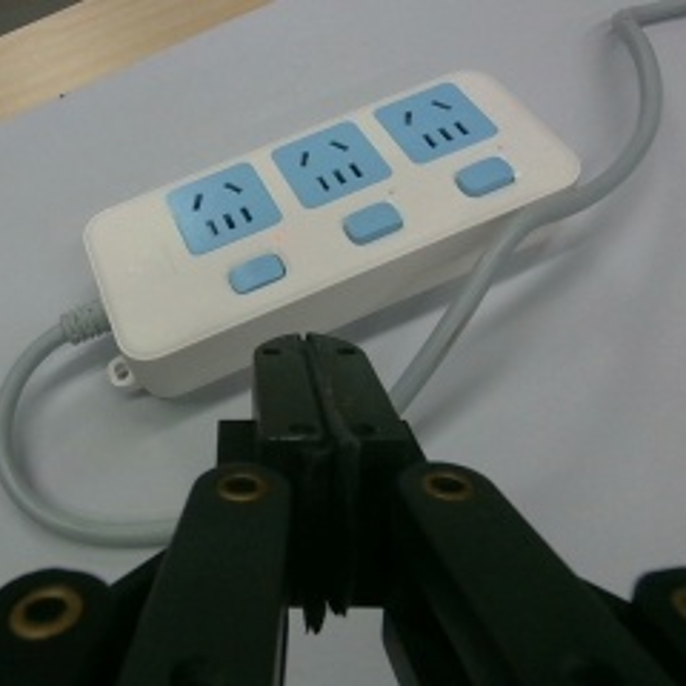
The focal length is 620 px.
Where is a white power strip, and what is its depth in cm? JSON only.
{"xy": [330, 215], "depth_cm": 20.9}
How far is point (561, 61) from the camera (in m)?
0.27
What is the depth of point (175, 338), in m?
0.20
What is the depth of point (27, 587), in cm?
6.1
